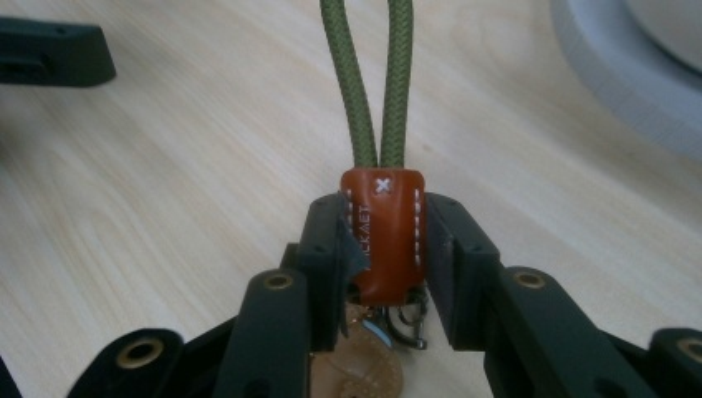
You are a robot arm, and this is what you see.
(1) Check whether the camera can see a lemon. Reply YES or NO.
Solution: NO
(2) Looking at this photo, what's the depth of point x=141, y=204 in cm?
Solution: roughly 17.0 cm
(3) Please report the distance between the lens and point x=457, y=194. In cm, please.
Solution: roughly 14.7 cm
